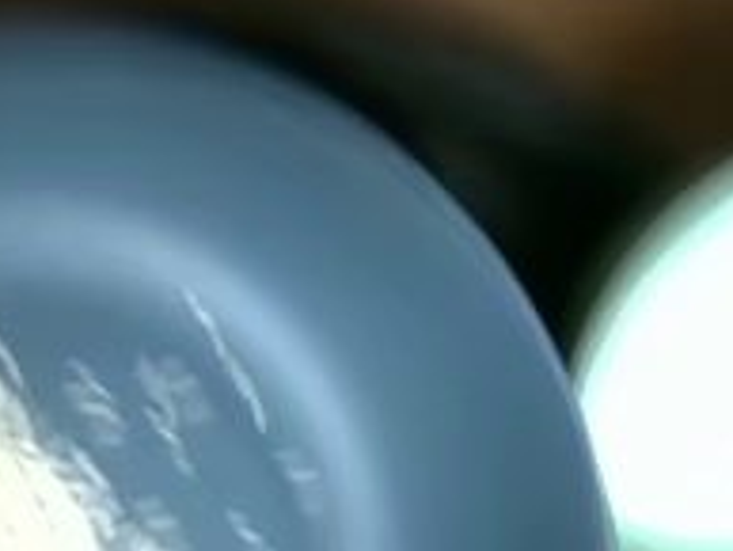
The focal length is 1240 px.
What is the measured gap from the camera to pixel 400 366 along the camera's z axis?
234 millimetres

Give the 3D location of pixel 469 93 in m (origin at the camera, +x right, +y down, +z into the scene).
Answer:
(0.021, -0.039, 0.275)

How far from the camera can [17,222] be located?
0.22 m

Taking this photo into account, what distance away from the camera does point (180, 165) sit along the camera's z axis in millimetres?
217

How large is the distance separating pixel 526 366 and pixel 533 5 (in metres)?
0.10

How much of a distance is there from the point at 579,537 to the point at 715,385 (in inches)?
2.57

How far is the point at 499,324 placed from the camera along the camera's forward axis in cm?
22.1

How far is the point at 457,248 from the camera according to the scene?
21.6cm

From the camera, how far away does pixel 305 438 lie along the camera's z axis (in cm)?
24.5

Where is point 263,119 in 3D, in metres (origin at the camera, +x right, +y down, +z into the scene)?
(-0.018, -0.026, 0.207)

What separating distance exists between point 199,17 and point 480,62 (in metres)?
0.06

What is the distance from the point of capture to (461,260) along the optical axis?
0.711 feet

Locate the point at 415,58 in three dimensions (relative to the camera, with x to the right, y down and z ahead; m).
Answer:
(0.009, -0.045, 0.269)

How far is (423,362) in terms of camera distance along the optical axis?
23.1 cm

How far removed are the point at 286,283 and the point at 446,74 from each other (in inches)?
2.66

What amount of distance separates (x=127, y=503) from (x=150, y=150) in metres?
0.07

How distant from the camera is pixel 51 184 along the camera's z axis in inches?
8.49
